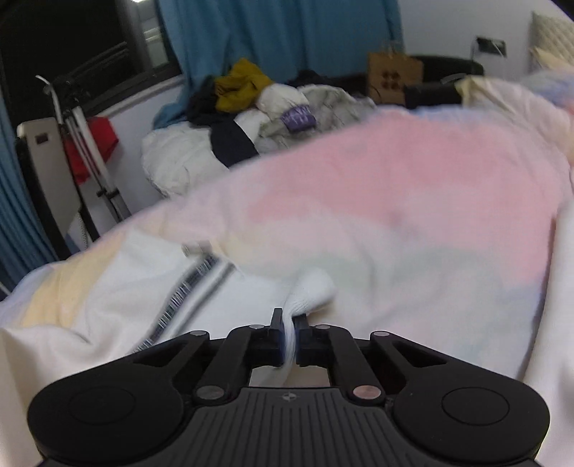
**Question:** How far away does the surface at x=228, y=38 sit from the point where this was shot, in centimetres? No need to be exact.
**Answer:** 92 centimeters.

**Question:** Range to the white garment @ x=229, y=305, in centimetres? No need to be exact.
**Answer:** 15 centimeters.

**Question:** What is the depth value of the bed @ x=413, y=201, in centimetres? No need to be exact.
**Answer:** 20 centimeters.

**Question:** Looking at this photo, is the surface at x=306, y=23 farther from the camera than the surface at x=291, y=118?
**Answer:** Yes.

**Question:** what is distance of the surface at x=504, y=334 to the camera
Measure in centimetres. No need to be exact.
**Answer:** 11 centimeters.

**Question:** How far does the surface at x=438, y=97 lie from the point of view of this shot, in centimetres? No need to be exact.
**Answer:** 70 centimeters.

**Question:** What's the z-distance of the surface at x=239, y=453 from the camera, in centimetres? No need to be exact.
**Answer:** 4 centimeters.

